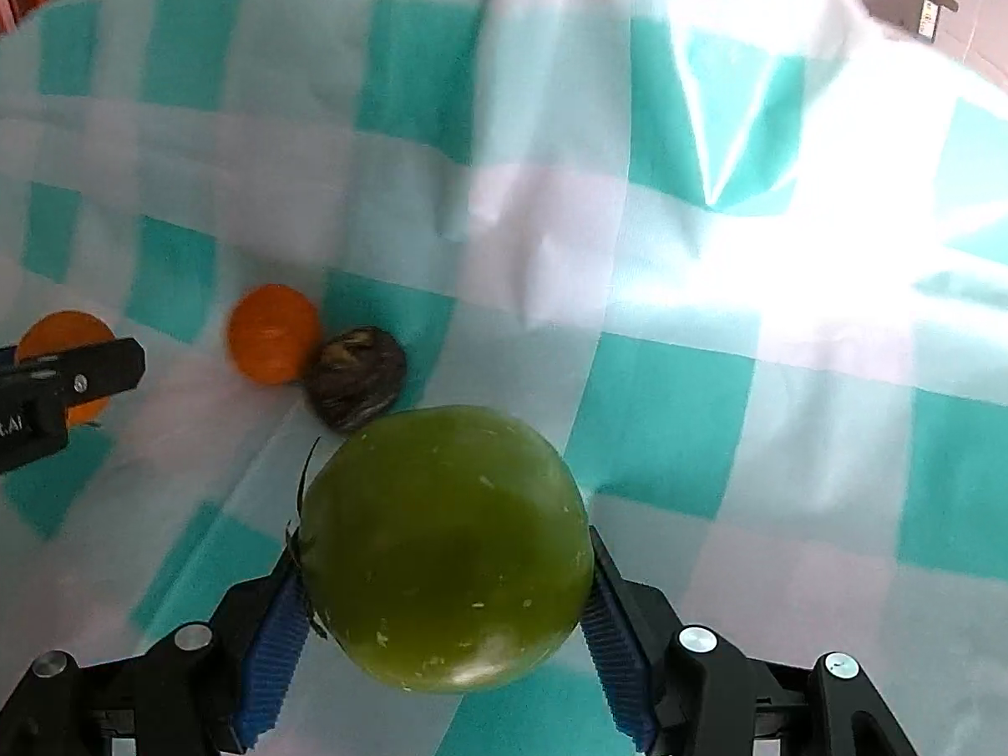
(1) Looking at this photo, what's the depth of the dark brown wrinkled fruit near (357,379)? (Unit: inches) Roughly is fine. Digits only.
Solution: 7
(2) How far is the big green fruit near (448,547) from me, looking through this camera? (Unit: inches) Roughly is fine. Digits only.
Solution: 3
(3) need width of the big green fruit near (448,547)
(Unit: inches) Roughly is fine. Digits only.
Solution: 2
(4) Of the teal-and-white checked tablecloth near (732,401) and the smaller orange near (271,332), which lies nearer to the camera?
Solution: teal-and-white checked tablecloth
